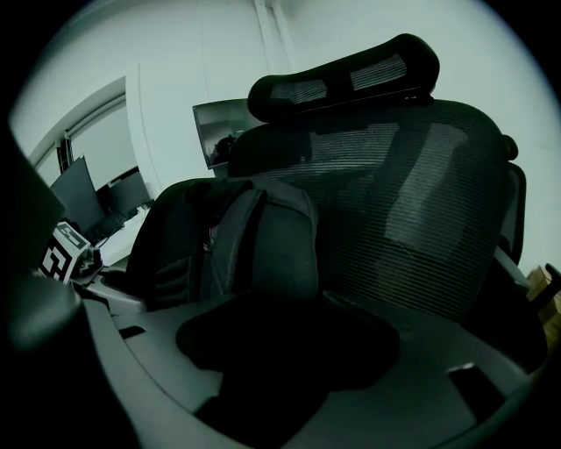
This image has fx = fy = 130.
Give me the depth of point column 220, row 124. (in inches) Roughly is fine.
around 24 inches
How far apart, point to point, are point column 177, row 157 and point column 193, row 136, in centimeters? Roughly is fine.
around 19 centimeters
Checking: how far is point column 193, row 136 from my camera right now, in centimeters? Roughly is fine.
around 72 centimeters
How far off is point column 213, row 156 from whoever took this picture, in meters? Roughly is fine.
around 0.70 meters
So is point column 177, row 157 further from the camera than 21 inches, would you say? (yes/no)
yes
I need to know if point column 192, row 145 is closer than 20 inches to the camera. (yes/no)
no
